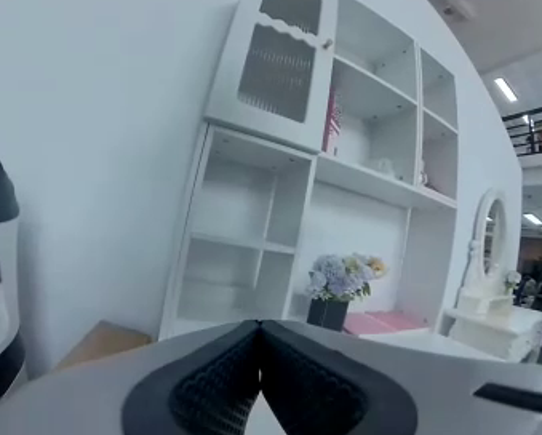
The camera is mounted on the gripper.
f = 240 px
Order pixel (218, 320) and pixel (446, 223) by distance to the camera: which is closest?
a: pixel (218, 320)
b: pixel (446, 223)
a
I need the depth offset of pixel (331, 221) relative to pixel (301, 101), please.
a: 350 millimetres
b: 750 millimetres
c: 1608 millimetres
a
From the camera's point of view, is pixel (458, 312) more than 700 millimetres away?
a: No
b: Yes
b
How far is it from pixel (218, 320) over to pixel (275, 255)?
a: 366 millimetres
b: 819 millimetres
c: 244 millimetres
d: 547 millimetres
c
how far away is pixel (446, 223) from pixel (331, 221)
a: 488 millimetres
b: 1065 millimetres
a
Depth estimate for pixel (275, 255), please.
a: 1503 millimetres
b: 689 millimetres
b
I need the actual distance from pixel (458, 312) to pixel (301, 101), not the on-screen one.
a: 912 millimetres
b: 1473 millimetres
b
